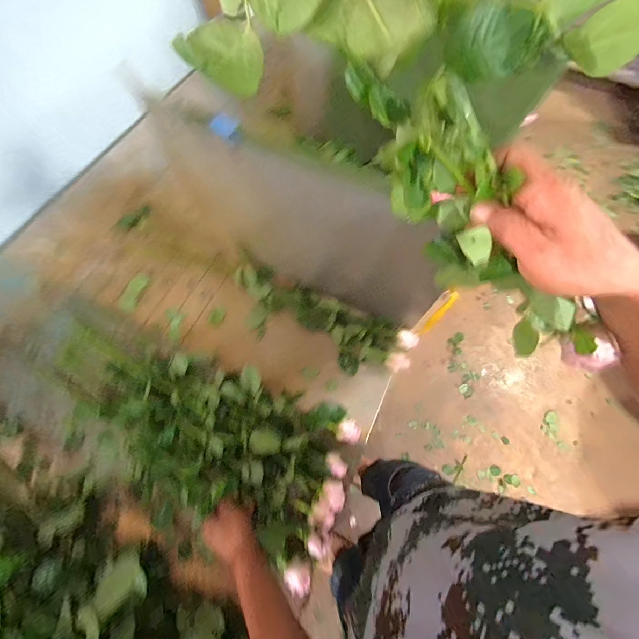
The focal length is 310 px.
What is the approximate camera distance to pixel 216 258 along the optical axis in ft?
2.529

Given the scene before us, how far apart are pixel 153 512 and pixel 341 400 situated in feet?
1.273

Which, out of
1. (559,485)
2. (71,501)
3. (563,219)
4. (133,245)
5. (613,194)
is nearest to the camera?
(563,219)

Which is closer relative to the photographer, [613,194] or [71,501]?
[71,501]

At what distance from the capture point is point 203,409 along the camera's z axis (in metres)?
0.600

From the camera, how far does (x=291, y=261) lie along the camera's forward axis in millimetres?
711

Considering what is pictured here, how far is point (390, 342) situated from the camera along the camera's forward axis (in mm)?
680

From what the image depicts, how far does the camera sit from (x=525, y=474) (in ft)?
3.991

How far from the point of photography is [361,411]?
62.9 cm

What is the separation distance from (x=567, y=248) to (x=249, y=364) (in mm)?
547

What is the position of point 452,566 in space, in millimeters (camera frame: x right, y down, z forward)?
(115, 212, 268)

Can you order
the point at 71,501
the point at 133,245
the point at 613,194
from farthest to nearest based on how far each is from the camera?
the point at 613,194 > the point at 133,245 > the point at 71,501

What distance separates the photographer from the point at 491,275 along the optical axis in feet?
0.828

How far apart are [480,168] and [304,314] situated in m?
0.510

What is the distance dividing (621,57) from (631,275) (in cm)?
13.9

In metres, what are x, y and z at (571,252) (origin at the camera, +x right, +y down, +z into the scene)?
(0.167, -0.044, 0.207)

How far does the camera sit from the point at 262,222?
0.692 metres

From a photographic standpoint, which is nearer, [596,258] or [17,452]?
[596,258]

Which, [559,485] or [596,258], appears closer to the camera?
[596,258]

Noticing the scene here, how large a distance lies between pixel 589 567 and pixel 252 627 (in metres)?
0.387

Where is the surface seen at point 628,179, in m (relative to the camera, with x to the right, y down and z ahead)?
(1.756, -0.798, 1.772)

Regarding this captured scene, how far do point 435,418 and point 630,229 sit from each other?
1644mm

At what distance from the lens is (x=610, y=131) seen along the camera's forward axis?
199.6 cm
